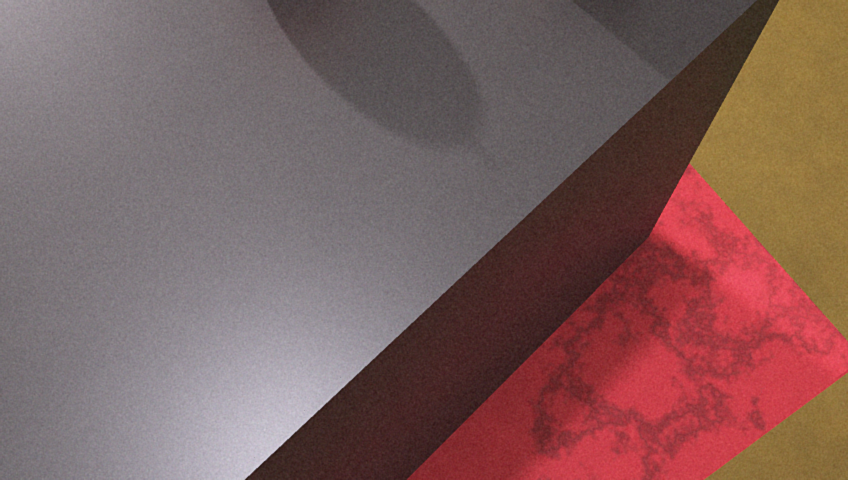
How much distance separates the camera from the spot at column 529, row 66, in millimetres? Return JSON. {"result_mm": 471}
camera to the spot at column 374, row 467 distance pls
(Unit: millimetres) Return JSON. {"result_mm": 599}
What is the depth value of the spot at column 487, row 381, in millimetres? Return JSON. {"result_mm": 708}
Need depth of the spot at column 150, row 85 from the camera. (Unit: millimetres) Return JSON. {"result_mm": 465}
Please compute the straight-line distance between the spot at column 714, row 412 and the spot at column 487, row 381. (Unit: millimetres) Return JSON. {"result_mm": 203}
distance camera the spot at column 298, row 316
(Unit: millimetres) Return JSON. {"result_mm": 417}
